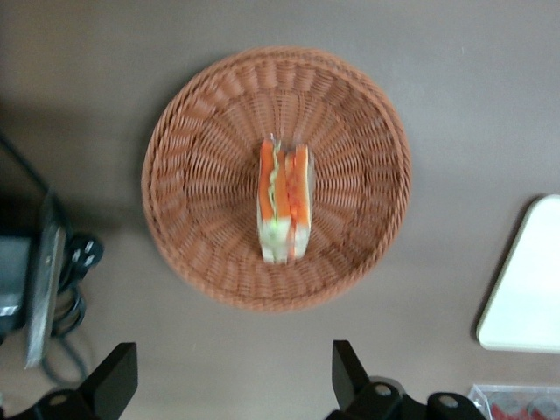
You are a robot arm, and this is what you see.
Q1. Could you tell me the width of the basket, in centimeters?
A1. 29.0 centimetres.

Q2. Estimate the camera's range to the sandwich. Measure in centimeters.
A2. 30.9 centimetres.

